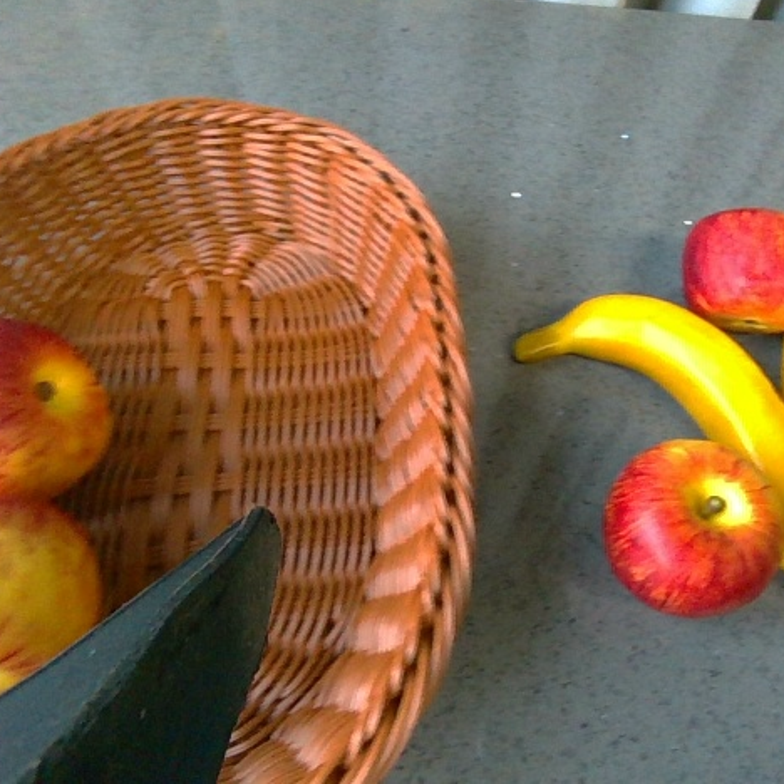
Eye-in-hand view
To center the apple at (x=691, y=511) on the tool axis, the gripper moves 0.071 meters right and 0.098 meters down.
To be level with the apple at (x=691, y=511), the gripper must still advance 0.121 meters.
